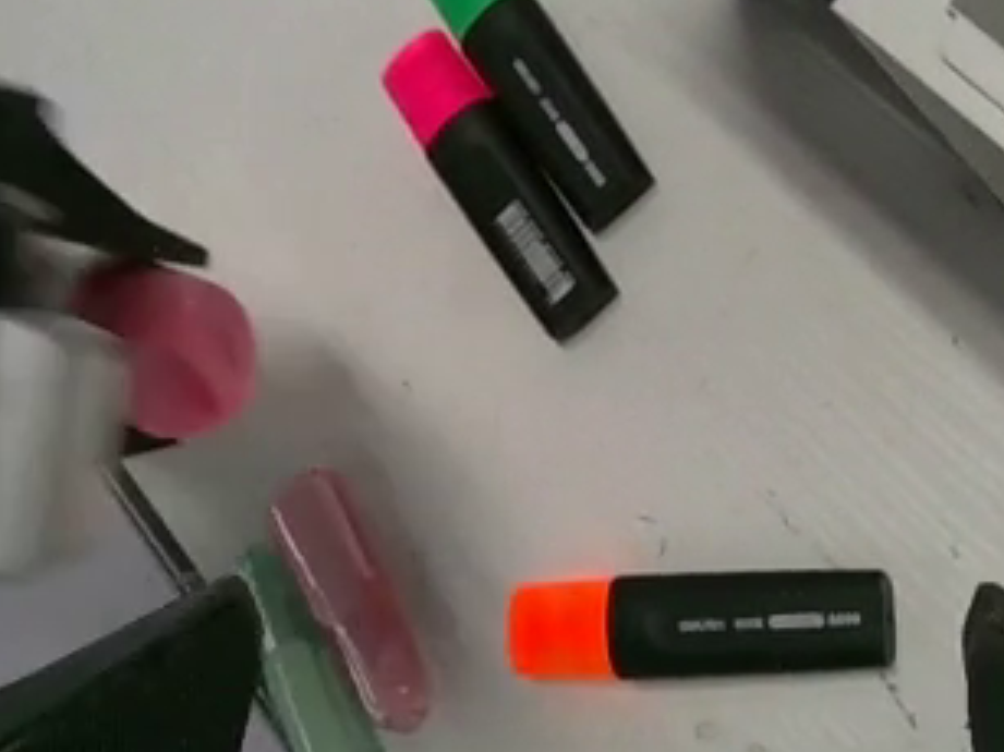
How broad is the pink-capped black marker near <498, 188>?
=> 2.4 cm
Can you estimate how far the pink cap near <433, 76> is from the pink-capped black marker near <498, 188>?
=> 4.4 cm
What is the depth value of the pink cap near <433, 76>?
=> 38.0 cm
